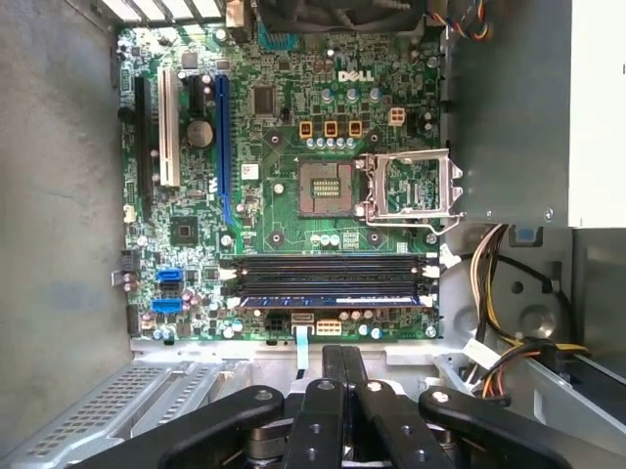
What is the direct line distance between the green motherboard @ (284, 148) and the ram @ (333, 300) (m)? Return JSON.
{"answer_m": 0.121}

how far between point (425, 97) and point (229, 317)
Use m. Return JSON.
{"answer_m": 0.227}

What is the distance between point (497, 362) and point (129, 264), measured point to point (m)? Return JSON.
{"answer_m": 0.277}

